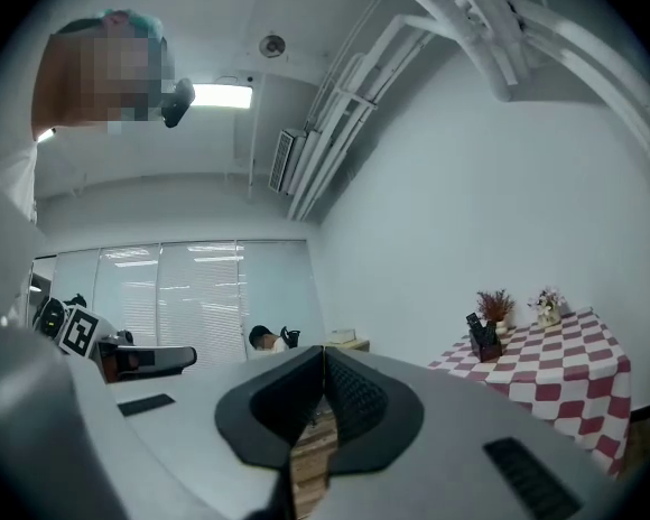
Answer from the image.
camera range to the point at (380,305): 166 cm
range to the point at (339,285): 236 cm
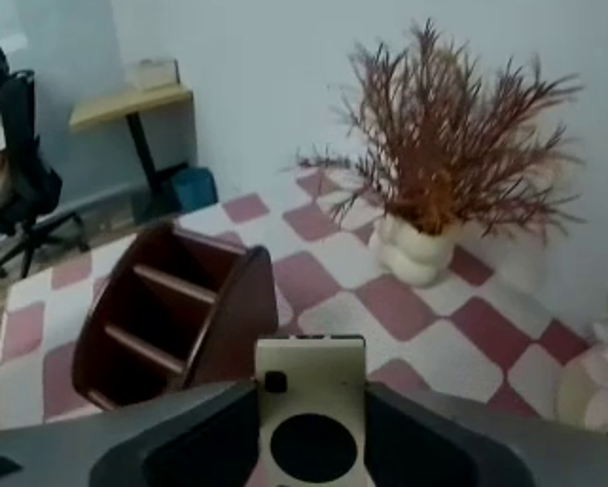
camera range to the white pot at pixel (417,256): 29 cm
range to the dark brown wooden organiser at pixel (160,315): 23 cm
